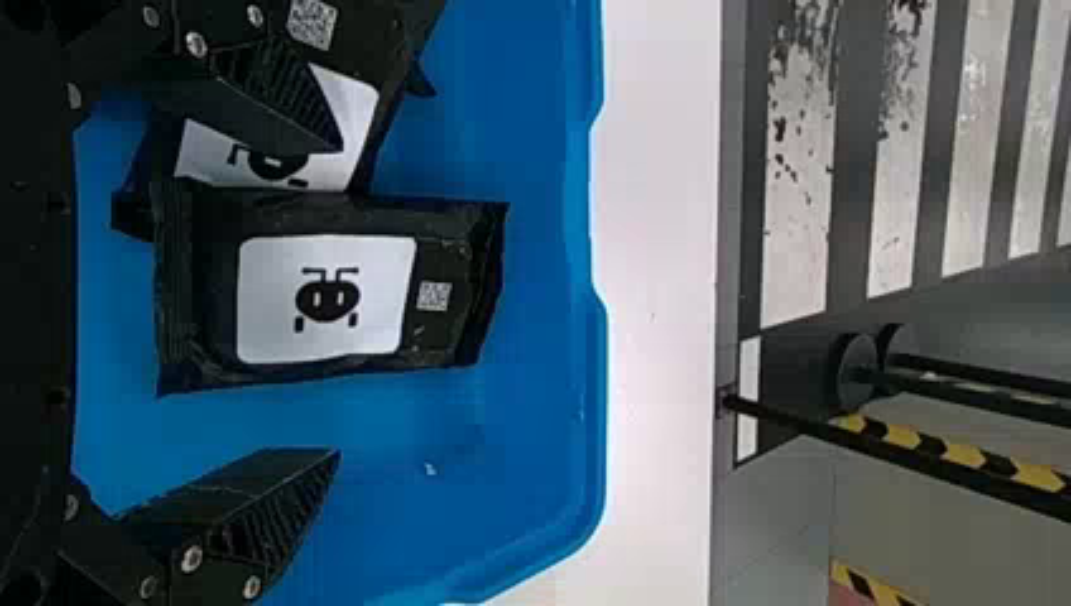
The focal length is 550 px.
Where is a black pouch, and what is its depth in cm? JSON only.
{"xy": [322, 284], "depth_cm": 20.3}
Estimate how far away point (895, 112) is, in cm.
211.7
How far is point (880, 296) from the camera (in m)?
2.25
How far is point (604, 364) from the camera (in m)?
0.26
